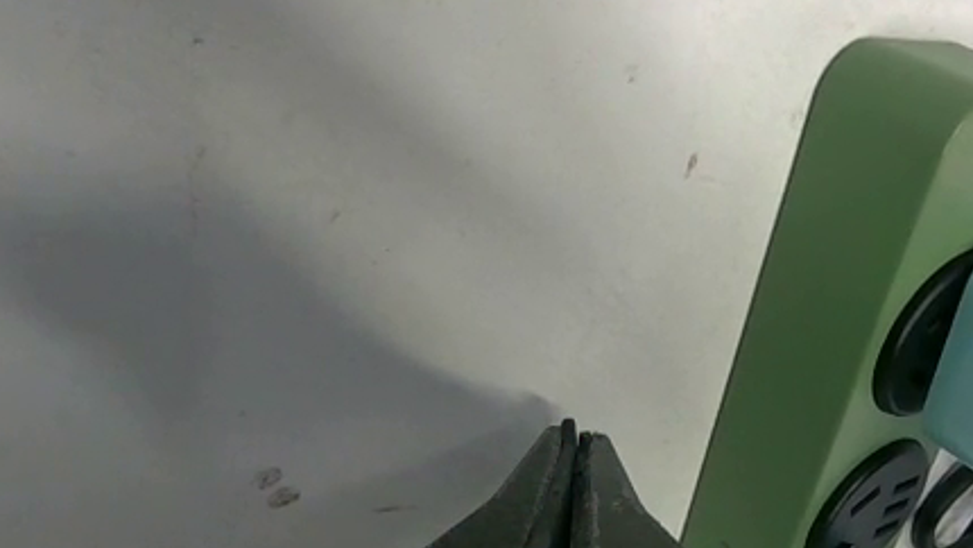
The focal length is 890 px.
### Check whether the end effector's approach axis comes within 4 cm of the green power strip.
no

